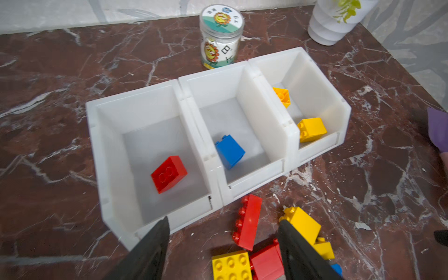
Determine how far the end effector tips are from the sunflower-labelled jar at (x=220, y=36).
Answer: 11 inches
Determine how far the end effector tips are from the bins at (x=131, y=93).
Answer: 8 inches
